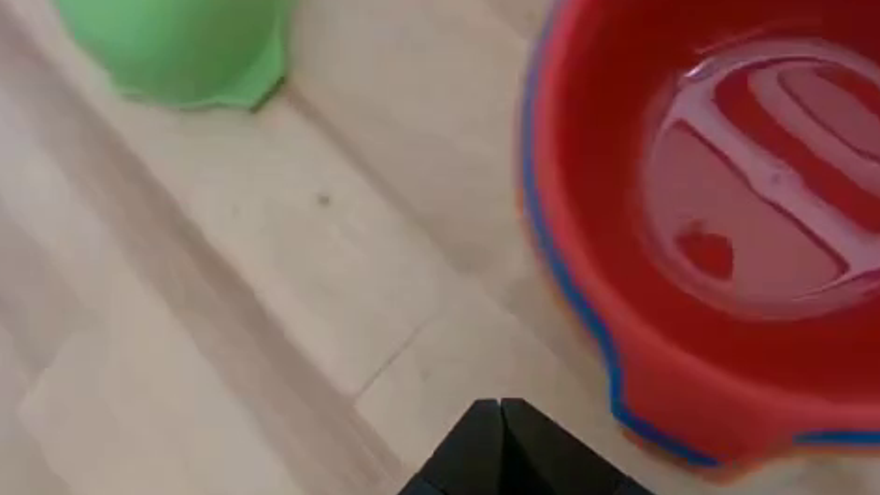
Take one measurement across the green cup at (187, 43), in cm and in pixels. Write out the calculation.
True size: about 5.0 cm
Edges: (79, 43), (286, 43)
Size in pixels = 286 - 79 = 207 px
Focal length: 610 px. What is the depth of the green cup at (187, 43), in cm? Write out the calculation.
Distance from the camera = focal length * true size / size in pixels = 610 * 5.0 / 207 = 14.7 cm
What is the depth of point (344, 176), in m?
0.152
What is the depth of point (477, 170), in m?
0.141
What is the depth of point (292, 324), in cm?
15.9
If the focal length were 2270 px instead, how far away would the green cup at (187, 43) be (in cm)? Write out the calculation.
Distance from the camera = focal length * true size / size in pixels = 2270 * 5.0 / 207 = 54.8 cm
